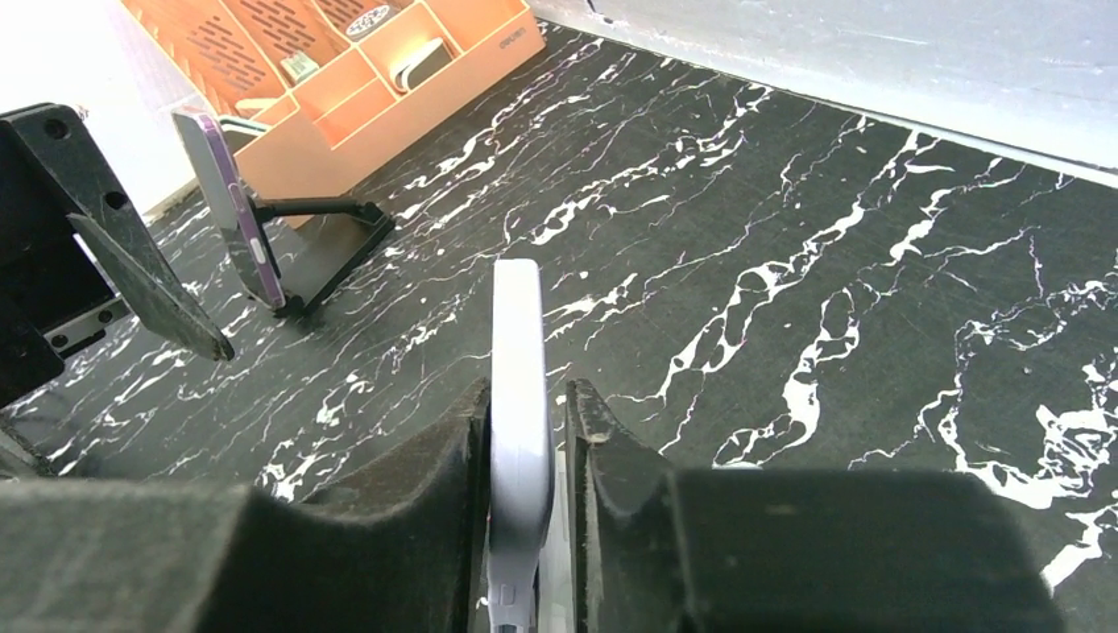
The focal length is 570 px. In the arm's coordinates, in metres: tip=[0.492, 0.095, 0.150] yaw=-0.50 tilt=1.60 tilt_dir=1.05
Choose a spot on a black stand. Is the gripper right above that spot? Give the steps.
Black stand: pixel (347, 230)
Spot straight below the gripper: (529, 390)
Gap right in the picture ≈ -0.243 m
Gap up in the picture ≈ 0.323 m
Picture right, in the arm's axes = (cos(yaw), sin(yaw)) = (cos(-0.50), sin(-0.50)) = (0.878, -0.479)
Picture up, in the arm's axes = (-sin(yaw), cos(yaw)) = (0.479, 0.878)
Move = gap right × picture right + gap up × picture up = -0.243 × (0.878, -0.479) + 0.323 × (0.479, 0.878) = (-0.059, 0.400) m
New position = tip + move = (0.492, 0.095) + (-0.059, 0.400) = (0.433, 0.495) m
Distance to move = √((-0.059)² + 0.400²) = 0.404 m
Lined up (within 0.02 m)? 0.404 ≥ 0.02, so no
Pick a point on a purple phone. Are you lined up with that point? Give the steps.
Purple phone: pixel (199, 131)
Spot straight below the gripper: (529, 390)
Gap right in the picture ≈ -0.241 m
Gap up in the picture ≈ 0.268 m
Picture right, in the arm's axes = (cos(yaw), sin(yaw)) = (cos(-0.50), sin(-0.50)) = (0.878, -0.479)
Picture up, in the arm's axes = (-sin(yaw), cos(yaw)) = (0.479, 0.878)
Move = gap right × picture right + gap up × picture up = -0.241 × (0.878, -0.479) + 0.268 × (0.479, 0.878) = (-0.083, 0.351) m
New position = tip + move = (0.492, 0.095) + (-0.083, 0.351) = (0.409, 0.446) m
Distance to move = √((-0.083)² + 0.351²) = 0.361 m
Lined up (within 0.02 m)? 0.361 ≥ 0.02, so no
